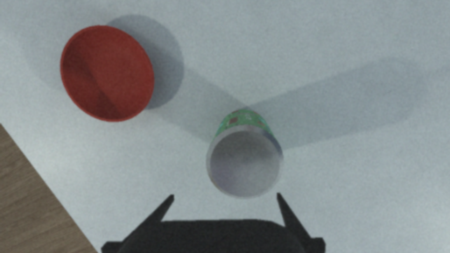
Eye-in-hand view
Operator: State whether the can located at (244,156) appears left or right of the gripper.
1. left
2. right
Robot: 2. right
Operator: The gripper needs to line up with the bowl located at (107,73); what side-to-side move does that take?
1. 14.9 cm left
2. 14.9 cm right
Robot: 1. 14.9 cm left
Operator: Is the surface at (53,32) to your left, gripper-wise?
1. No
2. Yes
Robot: 2. Yes
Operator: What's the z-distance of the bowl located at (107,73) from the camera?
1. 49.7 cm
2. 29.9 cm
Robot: 2. 29.9 cm
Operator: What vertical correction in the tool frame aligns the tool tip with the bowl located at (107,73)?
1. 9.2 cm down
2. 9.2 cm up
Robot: 2. 9.2 cm up
